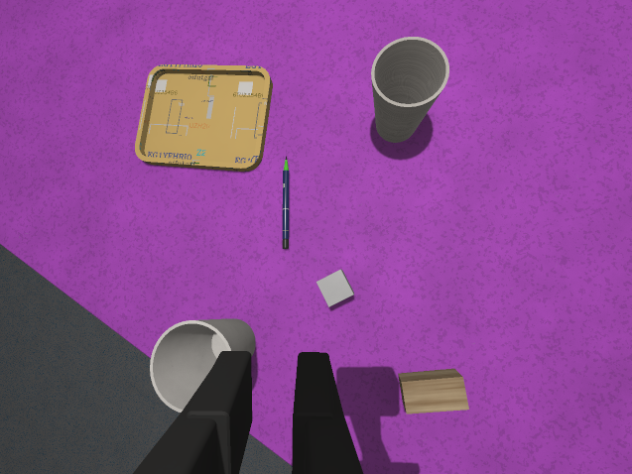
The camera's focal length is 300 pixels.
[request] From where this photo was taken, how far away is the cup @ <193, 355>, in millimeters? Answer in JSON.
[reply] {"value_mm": 342}
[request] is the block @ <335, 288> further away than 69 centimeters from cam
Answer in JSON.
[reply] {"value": false}
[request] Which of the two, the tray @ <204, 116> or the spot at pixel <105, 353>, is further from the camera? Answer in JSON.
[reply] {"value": "spot at pixel <105, 353>"}
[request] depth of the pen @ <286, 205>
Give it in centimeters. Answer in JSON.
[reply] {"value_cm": 38}
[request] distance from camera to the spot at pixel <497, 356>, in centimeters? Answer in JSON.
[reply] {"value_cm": 33}
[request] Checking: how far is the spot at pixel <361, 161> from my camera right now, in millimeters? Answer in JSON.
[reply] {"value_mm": 380}
